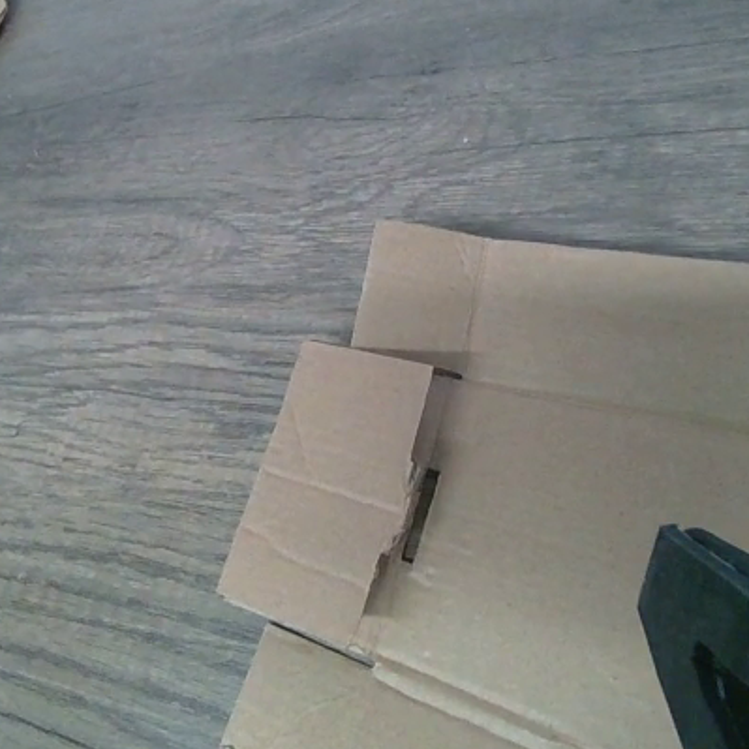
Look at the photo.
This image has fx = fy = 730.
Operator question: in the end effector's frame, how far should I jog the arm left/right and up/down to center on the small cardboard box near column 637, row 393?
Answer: right 3.9 inches; down 1.8 inches
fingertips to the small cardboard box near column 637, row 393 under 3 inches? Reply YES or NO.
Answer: NO
